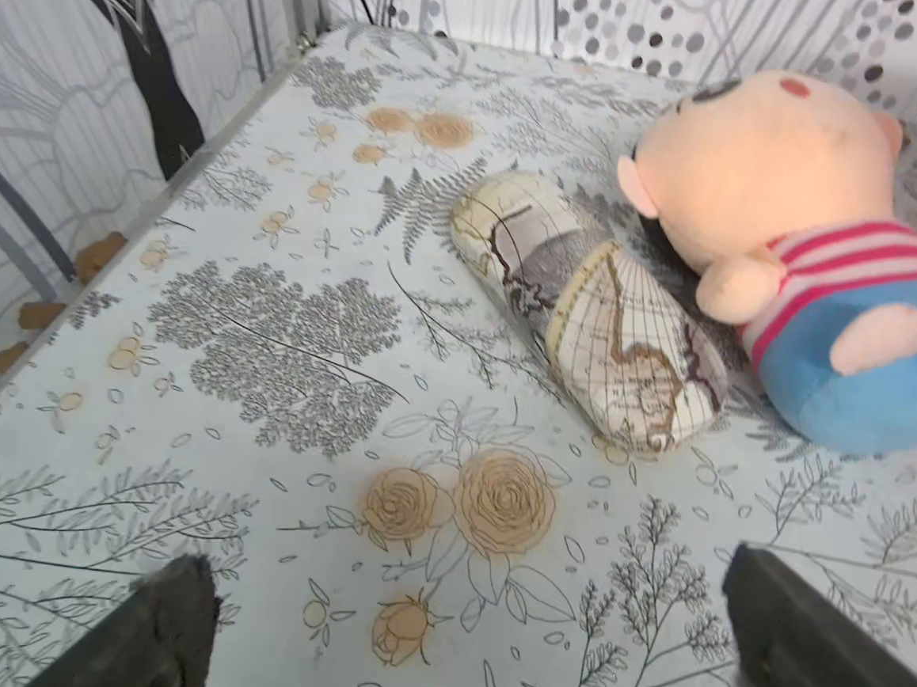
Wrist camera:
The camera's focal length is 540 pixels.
In this picture, the plush doll at x=845, y=291 is left of the gripper or right?
right
